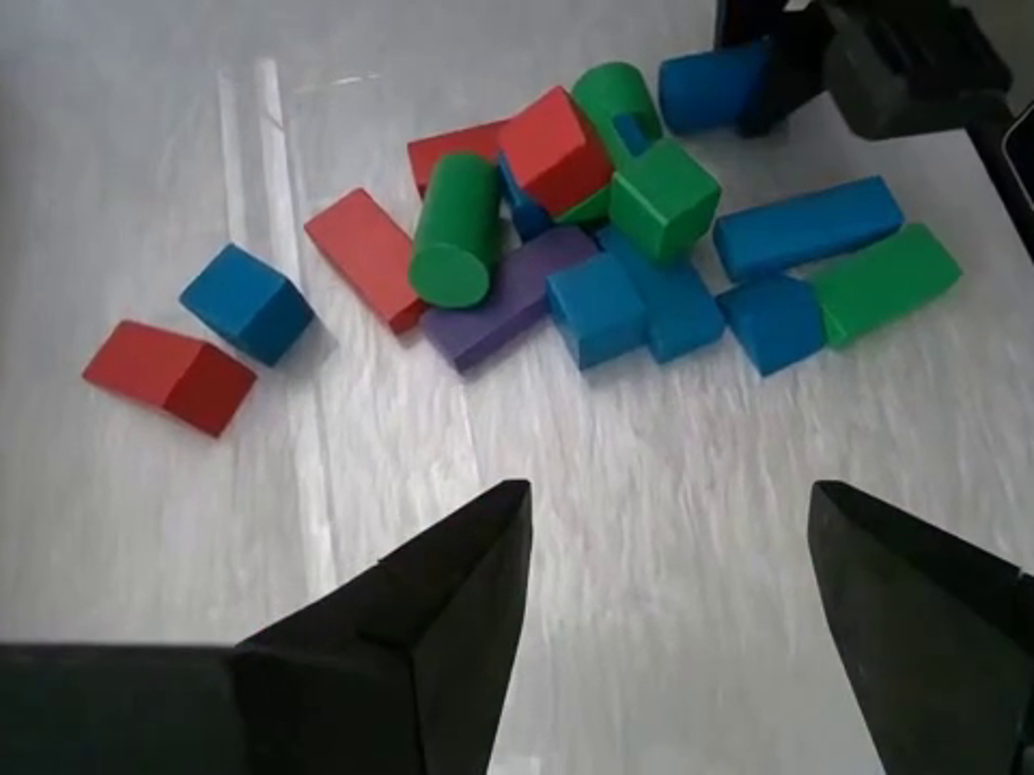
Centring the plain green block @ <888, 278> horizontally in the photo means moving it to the left.
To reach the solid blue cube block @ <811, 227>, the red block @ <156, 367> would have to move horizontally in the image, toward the right.
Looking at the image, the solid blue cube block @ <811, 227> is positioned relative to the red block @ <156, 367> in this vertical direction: up.
